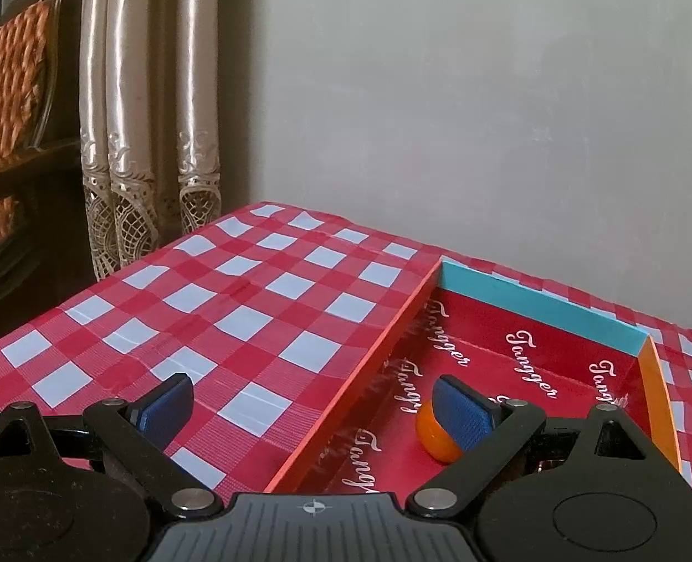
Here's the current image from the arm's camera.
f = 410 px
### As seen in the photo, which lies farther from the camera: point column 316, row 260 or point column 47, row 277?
point column 47, row 277

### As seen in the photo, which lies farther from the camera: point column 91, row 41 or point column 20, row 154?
point column 20, row 154

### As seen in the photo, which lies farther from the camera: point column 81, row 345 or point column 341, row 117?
point column 341, row 117

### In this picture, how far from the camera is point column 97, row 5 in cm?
37.4

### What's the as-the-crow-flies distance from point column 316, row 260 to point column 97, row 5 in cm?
44.2

